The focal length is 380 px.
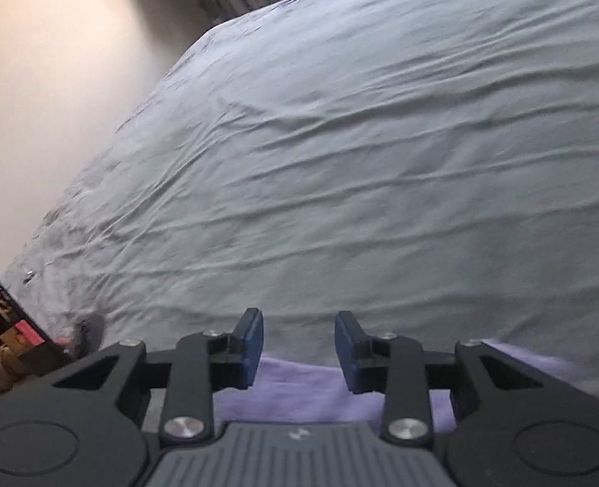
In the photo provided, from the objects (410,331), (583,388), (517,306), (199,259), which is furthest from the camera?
(199,259)

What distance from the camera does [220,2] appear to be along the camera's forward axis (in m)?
2.021

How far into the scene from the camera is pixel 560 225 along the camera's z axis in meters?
0.186

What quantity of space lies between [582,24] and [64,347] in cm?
69.3

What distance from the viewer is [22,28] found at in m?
1.204

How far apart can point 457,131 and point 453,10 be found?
32.3cm

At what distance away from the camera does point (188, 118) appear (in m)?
0.699

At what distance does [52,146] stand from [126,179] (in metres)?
1.124

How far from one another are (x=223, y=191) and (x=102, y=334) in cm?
20.5

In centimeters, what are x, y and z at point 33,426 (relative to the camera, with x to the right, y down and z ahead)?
(-4.3, 3.0, 4.5)

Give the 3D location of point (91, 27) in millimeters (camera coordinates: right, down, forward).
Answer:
(-1072, -1095, 1520)

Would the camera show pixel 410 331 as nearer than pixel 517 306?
No

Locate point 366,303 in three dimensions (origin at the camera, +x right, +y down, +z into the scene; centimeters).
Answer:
(4.0, 3.6, 22.6)

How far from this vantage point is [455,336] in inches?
7.20

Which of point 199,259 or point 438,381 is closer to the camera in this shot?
point 438,381

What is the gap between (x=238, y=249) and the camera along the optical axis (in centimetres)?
32.9

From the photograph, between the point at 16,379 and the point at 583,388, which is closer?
the point at 583,388

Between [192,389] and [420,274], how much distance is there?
17.5 centimetres

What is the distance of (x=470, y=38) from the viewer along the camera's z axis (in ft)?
1.242

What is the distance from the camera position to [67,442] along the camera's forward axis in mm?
45

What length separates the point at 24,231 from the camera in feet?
4.230

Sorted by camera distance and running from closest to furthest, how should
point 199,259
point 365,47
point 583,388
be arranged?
point 583,388 < point 199,259 < point 365,47

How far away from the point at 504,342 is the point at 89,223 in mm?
643
